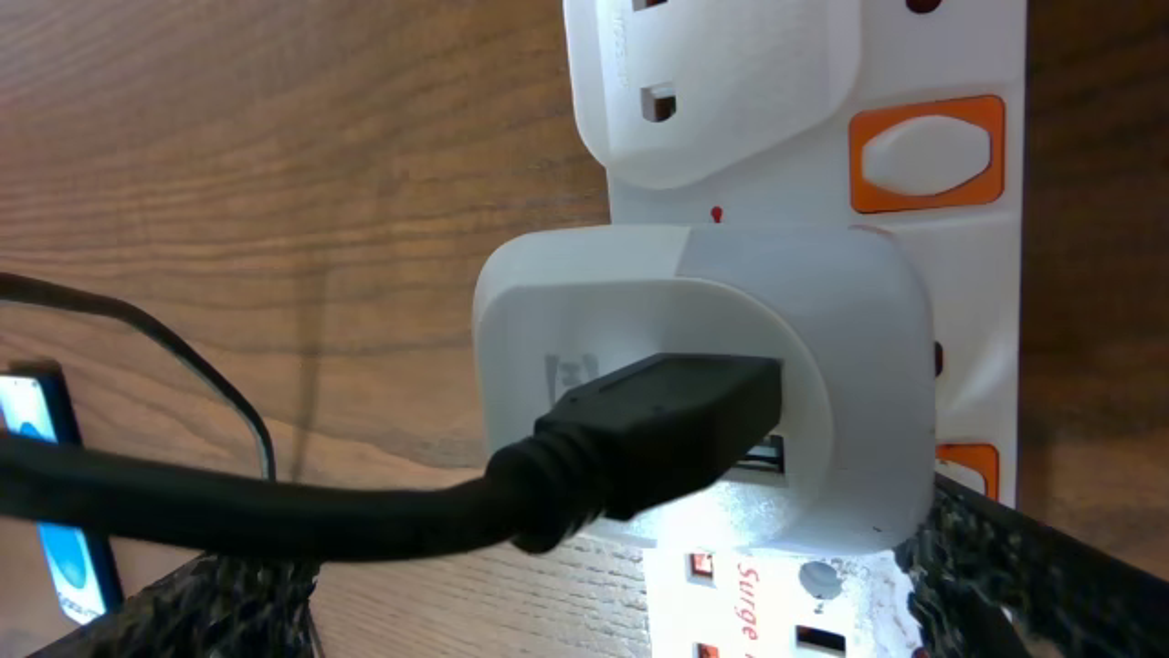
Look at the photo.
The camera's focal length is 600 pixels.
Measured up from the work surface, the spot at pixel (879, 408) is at 5.4 centimeters.
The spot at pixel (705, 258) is 5.4 centimeters above the work surface.
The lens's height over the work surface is 12.9 centimeters.
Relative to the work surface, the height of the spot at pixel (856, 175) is 2.7 centimeters.
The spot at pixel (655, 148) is 2.9 centimeters above the work surface.
